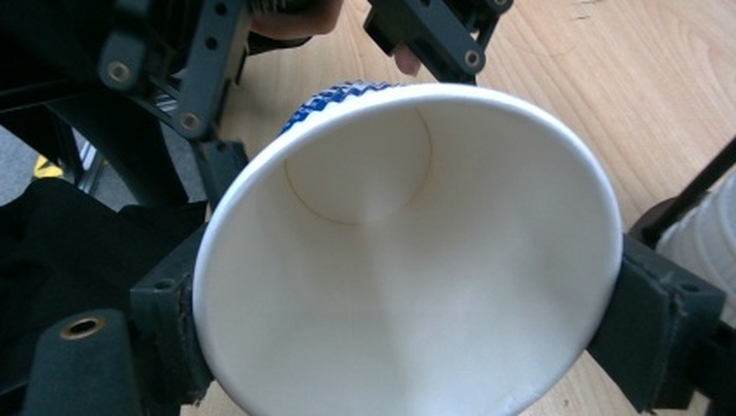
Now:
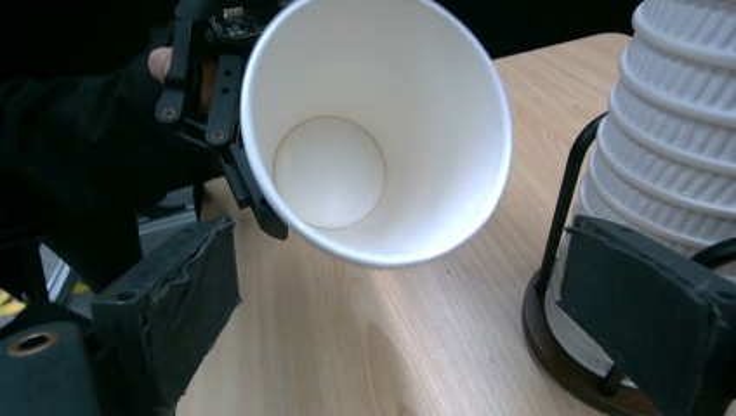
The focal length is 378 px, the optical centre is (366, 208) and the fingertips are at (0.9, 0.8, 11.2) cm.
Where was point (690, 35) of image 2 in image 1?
out of view
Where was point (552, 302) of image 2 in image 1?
[669, 250]
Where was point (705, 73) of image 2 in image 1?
out of view
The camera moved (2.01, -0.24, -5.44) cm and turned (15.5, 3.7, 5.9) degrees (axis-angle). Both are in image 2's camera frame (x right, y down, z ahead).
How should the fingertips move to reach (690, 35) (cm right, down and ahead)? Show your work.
Match in image 1: out of view, so can't triangulate
Depth ≈ 10.1 cm
Right of the camera = (x - centre x) × depth / focal length = (690 - 366) × 10.1 / 378 = 8.7 cm
Down from the camera = (y - centre y) × depth / focal length = (35 - 208) × 10.1 / 378 = -4.6 cm
From the fingertips = (right, down, depth) - fingertips = (8.7, -4.6, 10.1) - (0.9, 0.8, 11.2) = (7.8, -5.4, -1.1) cm
Between the fingers? no
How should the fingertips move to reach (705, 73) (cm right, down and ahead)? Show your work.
Match in image 1: out of view, so can't triangulate
Depth ≈ 10.1 cm
Right of the camera ≈ 9.2 cm
Down from the camera ≈ -3.7 cm
From the fingertips = (right, down, depth) - fingertips = (9.2, -3.7, 10.1) - (0.9, 0.8, 11.2) = (8.3, -4.5, -1.1) cm
Between the fingers? no
